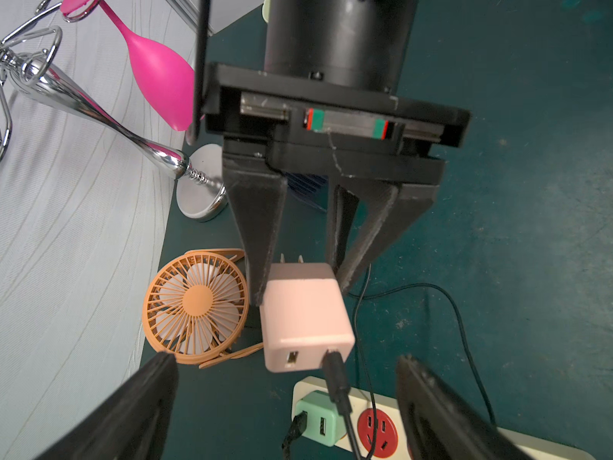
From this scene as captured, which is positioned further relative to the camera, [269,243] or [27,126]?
[27,126]

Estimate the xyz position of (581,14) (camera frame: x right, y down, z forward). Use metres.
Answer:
(0.288, -0.213, 0.290)

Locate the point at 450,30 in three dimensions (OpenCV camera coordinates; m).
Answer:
(0.187, -0.246, 0.348)

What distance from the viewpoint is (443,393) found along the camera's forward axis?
0.076m

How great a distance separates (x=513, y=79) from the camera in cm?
30.3

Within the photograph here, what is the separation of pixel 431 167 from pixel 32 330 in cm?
50.9

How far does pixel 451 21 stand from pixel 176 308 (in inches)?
19.49

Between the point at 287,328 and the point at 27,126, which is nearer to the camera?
the point at 287,328

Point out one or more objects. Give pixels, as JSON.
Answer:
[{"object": "power strip", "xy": [547, 448]}]

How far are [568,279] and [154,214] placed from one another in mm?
618

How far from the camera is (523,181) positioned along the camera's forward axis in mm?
277

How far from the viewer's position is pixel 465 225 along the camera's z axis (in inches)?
11.38

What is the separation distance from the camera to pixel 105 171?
1.444ft

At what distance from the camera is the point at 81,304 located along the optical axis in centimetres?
38.5

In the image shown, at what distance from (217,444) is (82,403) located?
229mm

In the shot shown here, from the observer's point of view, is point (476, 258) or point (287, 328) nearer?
point (287, 328)

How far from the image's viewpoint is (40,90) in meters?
0.279

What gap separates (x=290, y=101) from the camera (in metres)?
0.085
